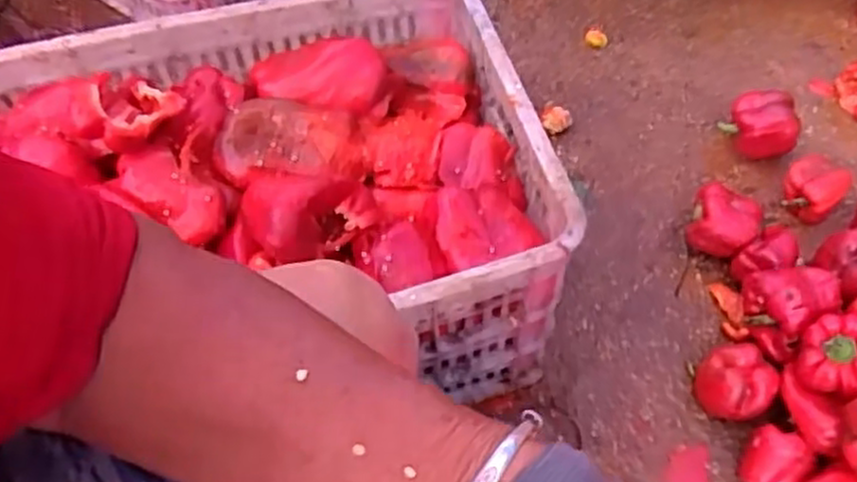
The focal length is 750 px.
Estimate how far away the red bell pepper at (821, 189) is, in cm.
96.9
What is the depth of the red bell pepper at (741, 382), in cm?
81.1
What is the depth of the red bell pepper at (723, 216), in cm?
91.6
